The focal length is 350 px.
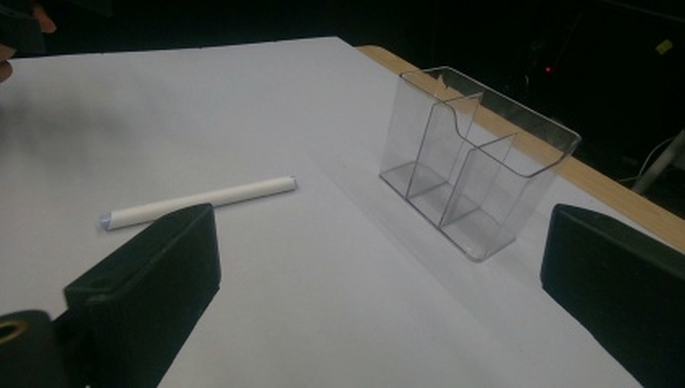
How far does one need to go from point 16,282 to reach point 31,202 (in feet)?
0.25

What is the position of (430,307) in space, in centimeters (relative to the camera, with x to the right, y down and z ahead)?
(6.0, 7.7, 23.7)

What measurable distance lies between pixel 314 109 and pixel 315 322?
284 millimetres

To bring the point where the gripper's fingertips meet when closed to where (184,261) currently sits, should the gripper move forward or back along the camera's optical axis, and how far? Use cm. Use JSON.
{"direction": "back", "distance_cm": 3.9}

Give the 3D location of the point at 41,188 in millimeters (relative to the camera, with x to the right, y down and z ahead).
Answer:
(-238, -4, 276)

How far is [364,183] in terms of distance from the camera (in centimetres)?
33.3

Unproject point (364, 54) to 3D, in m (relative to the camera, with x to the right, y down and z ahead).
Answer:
(0.043, -0.268, 0.674)

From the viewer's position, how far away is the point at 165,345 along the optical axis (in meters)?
0.07

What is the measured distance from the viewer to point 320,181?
326 mm

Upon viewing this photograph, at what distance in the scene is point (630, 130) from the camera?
1549 mm

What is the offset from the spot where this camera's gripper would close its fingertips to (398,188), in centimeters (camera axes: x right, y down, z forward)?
(4.3, -1.1, 21.2)

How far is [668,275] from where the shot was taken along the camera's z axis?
0.203 ft

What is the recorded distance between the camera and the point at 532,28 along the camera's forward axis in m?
1.74

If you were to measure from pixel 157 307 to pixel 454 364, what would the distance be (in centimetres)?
19.4

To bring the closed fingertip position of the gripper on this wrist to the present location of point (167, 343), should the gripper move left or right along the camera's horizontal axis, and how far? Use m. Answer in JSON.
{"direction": "left", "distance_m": 0.043}

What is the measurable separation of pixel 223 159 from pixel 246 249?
116 millimetres

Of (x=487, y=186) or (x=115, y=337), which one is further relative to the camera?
(x=487, y=186)

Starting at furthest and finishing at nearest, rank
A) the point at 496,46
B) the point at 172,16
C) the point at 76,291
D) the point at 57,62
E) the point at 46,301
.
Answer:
1. the point at 496,46
2. the point at 172,16
3. the point at 57,62
4. the point at 46,301
5. the point at 76,291

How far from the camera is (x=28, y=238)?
0.784 feet

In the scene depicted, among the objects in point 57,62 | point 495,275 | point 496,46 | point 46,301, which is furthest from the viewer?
point 496,46

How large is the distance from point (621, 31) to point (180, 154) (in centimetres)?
199.2

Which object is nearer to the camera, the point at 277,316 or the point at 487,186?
the point at 277,316

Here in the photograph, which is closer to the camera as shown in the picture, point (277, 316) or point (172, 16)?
point (277, 316)

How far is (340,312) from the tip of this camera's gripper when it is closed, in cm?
13.4

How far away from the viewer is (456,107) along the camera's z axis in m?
0.28

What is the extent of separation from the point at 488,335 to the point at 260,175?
8.75 inches

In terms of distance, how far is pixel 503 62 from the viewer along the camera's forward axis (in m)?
1.69
